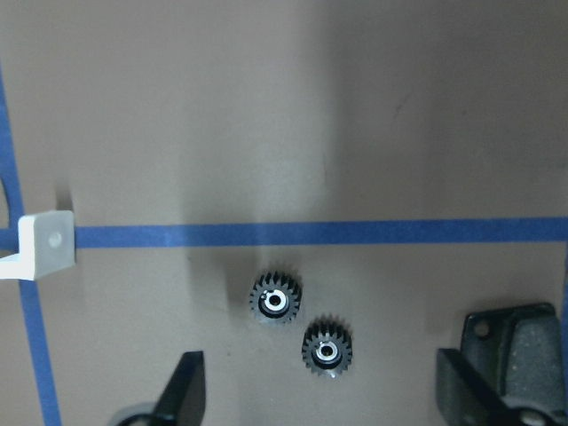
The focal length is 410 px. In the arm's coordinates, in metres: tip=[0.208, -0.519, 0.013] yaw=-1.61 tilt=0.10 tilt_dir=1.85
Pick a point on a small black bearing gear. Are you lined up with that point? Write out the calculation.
Small black bearing gear: pixel (275, 299)
Spot straight below the gripper: (319, 343)
Error right in the image ~ -0.019 m
Error up in the image ~ 0.019 m
Image right, in the arm's axes = (cos(yaw), sin(yaw)) = (cos(-1.61), sin(-1.61)) = (-0.039, -0.999)
Image up, in the arm's axes = (-sin(yaw), cos(yaw)) = (0.999, -0.039)
Move = error right * image right + error up * image up = -0.019 * (-0.039, -0.999) + 0.019 * (0.999, -0.039) = (0.020, 0.018) m
New position = tip + move = (0.208, -0.519) + (0.020, 0.018) = (0.228, -0.501) m
Distance to move = sqrt(0.020**2 + 0.018**2) = 0.027 m
Lined up (within 0.02 m)? 0.027 >= 0.02, so no
